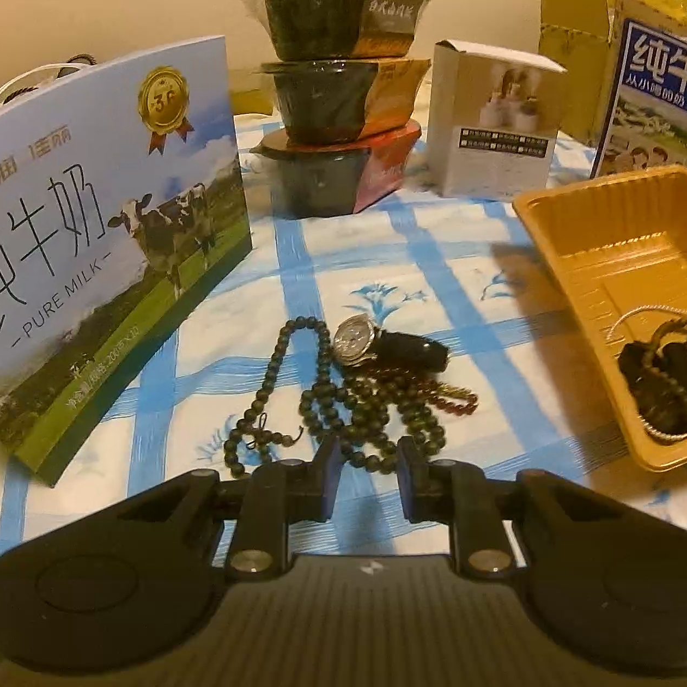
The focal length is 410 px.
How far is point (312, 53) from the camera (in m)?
0.280
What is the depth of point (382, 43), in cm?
30.1
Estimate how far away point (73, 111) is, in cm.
14.0
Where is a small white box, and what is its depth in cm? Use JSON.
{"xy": [498, 102], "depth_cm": 36.1}
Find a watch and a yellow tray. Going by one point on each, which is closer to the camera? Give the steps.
Watch: at (359, 342), depth ≈ 25.0 cm
Yellow tray: at (655, 237), depth ≈ 33.0 cm
Comparison: 25.0 < 33.0
Answer: watch
